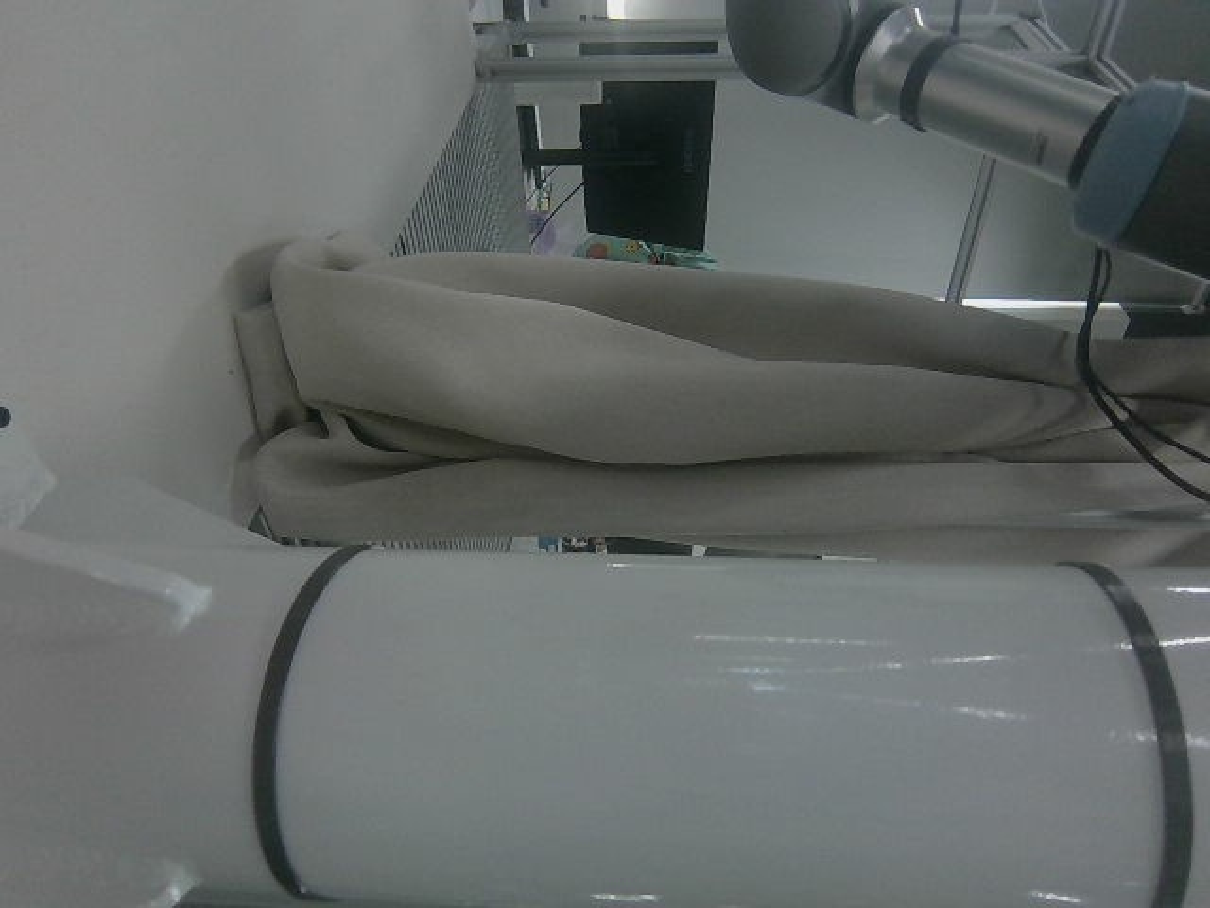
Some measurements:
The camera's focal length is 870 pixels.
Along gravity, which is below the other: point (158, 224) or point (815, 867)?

point (158, 224)

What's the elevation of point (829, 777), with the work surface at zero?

36.1 cm

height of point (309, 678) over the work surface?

20.5 cm

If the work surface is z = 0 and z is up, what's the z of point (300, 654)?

20.1 cm

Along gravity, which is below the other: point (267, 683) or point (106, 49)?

point (106, 49)

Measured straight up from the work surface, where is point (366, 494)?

9.1 cm

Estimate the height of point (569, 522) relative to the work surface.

23.9 cm

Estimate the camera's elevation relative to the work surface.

31.6 cm

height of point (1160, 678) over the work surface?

45.6 cm

